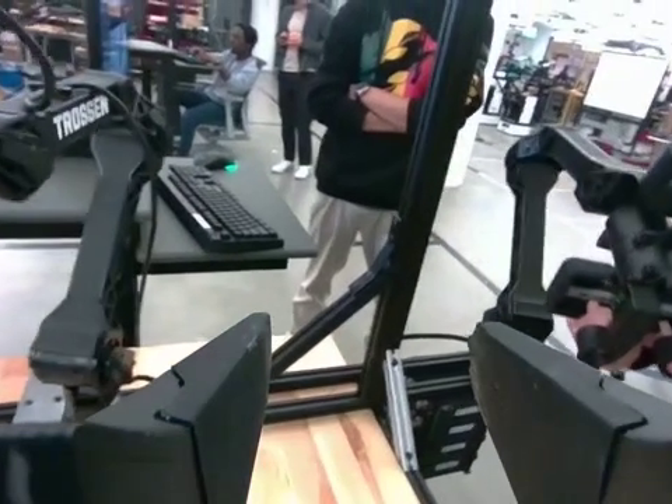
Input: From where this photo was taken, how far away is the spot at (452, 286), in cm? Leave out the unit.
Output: 296.6
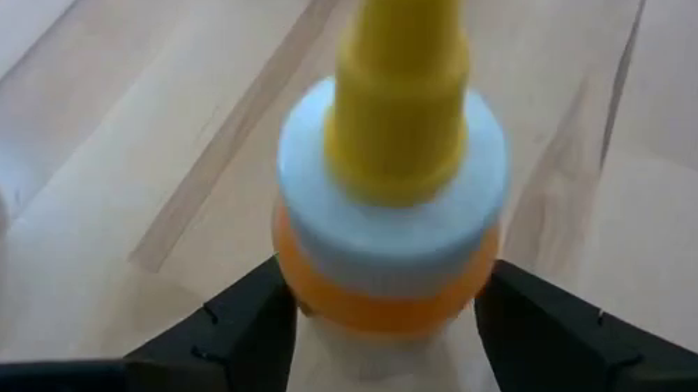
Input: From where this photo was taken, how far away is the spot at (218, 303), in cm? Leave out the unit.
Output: 7.6
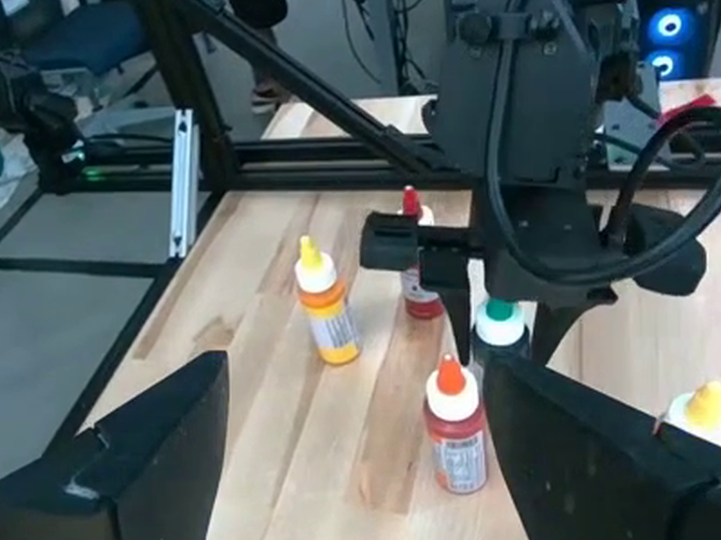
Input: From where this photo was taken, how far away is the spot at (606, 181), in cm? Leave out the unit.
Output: 54.7
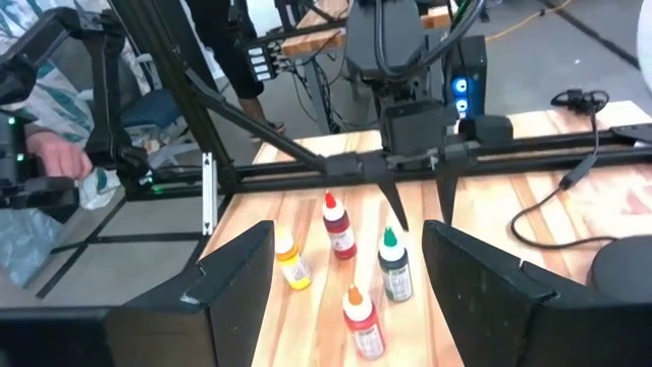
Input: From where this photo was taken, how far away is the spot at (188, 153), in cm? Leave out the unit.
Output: 268.0
